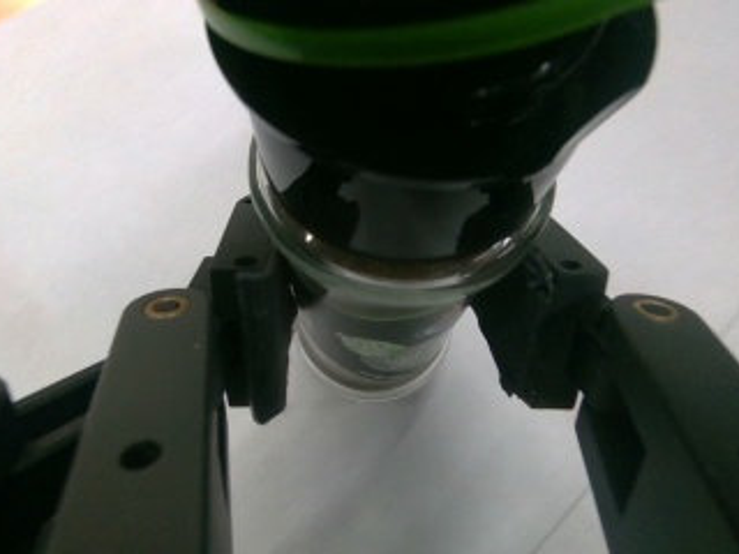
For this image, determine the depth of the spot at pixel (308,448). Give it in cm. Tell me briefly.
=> In this image, the depth of the spot at pixel (308,448) is roughly 14.0 centimeters.
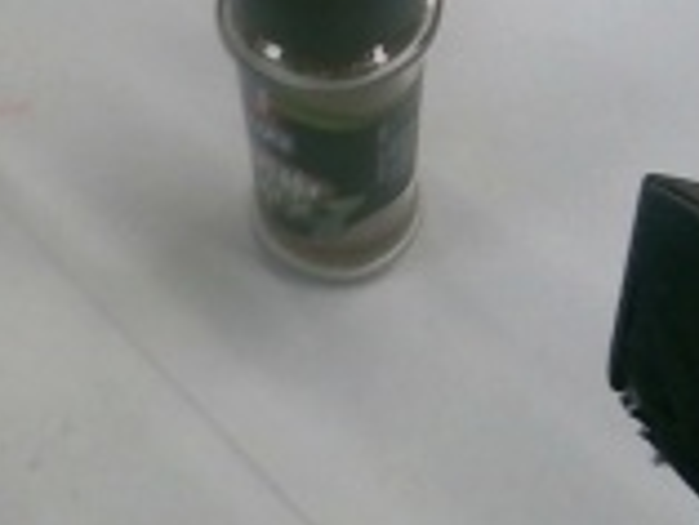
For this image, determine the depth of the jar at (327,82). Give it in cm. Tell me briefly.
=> In this image, the depth of the jar at (327,82) is roughly 17.7 centimeters.
